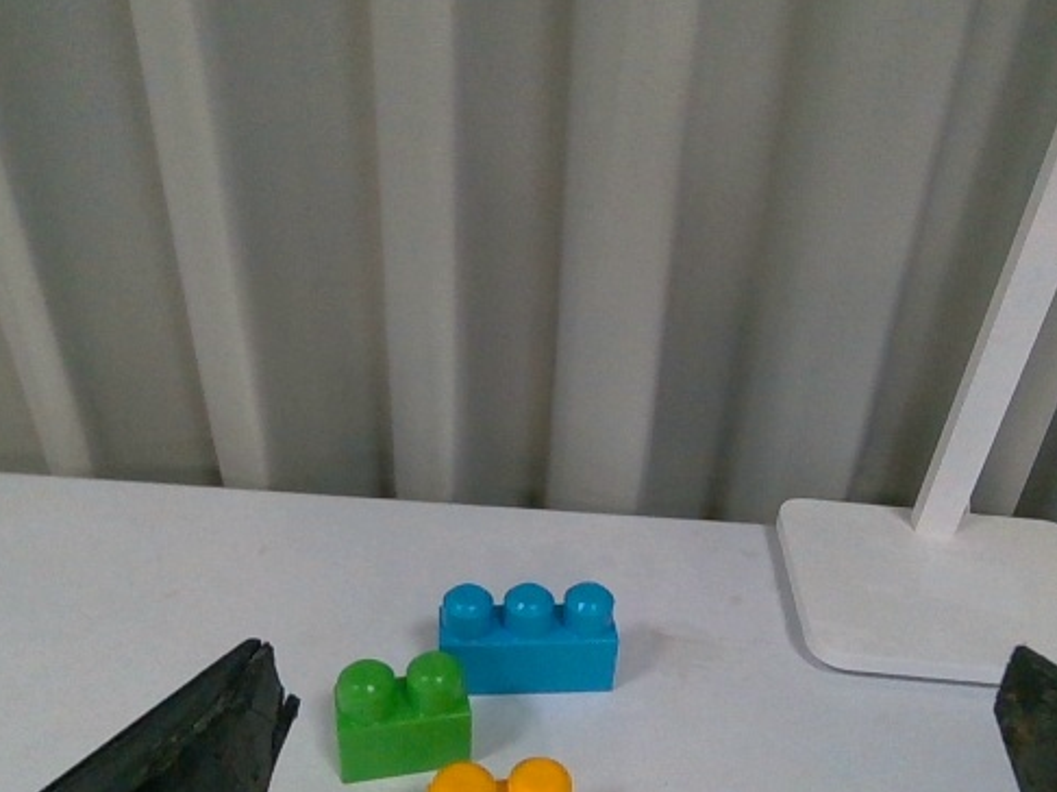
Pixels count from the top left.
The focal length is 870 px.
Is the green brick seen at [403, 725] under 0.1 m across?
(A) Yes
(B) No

(A)

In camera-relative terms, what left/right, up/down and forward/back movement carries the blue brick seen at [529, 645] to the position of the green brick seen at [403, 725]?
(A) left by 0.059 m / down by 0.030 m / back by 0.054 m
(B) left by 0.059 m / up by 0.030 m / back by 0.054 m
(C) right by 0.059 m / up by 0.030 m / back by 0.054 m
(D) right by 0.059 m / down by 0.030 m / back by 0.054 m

(A)

